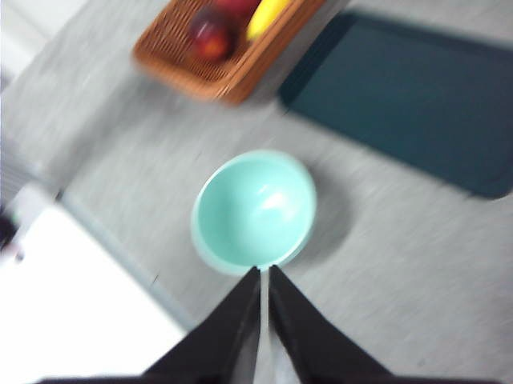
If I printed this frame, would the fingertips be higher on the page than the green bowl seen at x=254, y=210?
no
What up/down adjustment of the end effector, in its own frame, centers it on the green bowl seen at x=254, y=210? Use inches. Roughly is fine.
3 down
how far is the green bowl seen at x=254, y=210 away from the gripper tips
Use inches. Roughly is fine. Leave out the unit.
10
